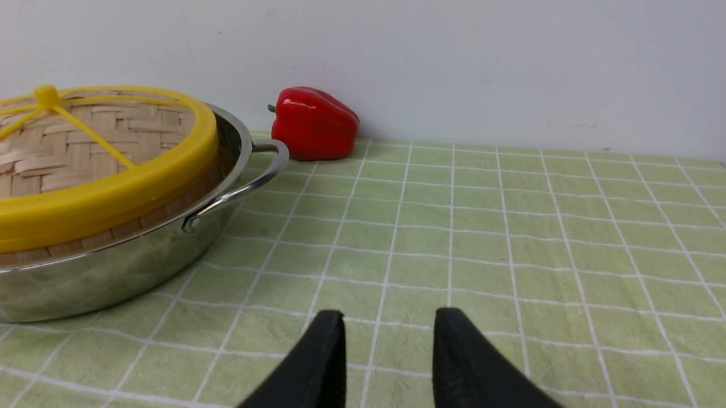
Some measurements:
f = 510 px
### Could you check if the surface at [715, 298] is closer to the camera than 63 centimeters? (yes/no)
Yes.

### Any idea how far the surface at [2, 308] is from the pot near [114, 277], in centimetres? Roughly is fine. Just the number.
6

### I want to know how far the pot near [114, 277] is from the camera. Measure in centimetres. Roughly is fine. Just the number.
30

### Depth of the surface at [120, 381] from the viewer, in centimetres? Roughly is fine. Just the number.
29

